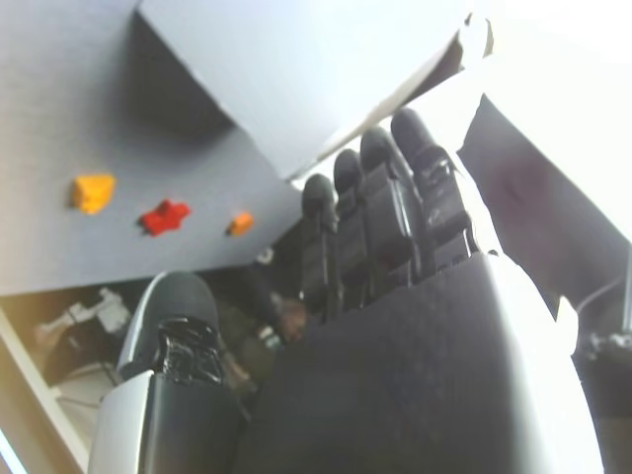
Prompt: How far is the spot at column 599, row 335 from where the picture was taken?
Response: The spot at column 599, row 335 sits about 42.4 centimeters away.

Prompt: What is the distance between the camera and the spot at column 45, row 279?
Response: 38.5 centimeters from the camera.

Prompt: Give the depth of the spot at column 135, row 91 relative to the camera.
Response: Roughly 26.9 centimeters from the viewpoint.

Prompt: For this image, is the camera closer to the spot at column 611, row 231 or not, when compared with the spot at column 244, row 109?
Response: no

